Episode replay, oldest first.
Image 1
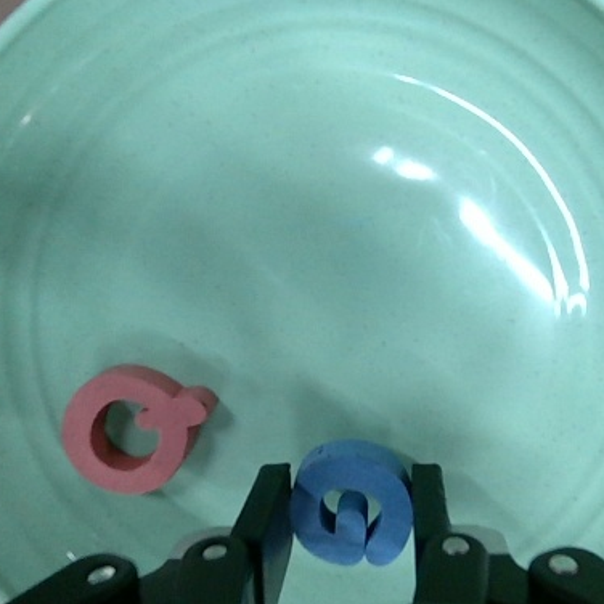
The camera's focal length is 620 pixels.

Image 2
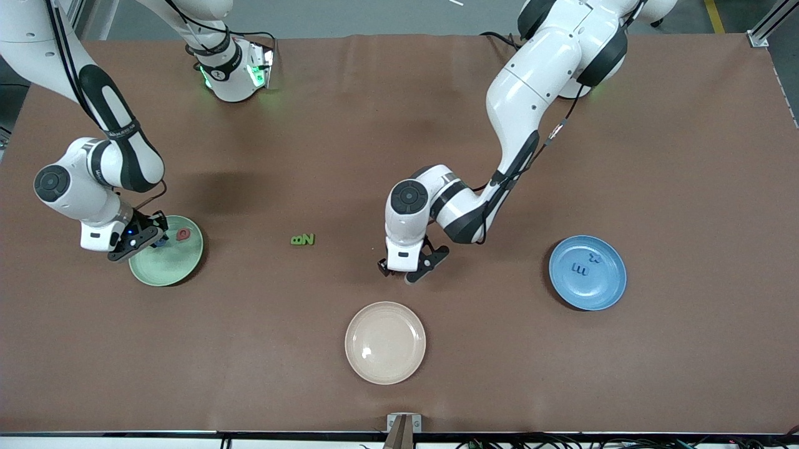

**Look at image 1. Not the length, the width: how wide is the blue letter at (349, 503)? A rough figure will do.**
28 millimeters

